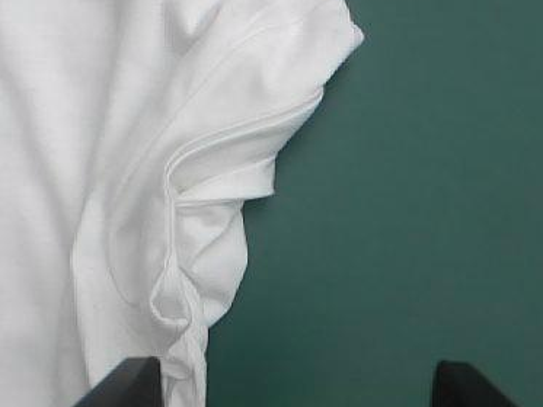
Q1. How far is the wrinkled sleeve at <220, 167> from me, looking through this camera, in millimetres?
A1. 310 mm.

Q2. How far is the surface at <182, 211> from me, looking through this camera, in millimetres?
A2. 306 mm.

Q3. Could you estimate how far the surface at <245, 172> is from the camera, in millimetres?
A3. 313 mm.

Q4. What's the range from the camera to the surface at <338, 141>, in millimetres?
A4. 348 mm.

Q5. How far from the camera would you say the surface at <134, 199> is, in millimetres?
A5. 308 mm.

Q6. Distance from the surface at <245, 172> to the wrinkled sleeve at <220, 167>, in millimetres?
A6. 11 mm.

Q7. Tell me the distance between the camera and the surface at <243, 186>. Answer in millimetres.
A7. 312 mm.

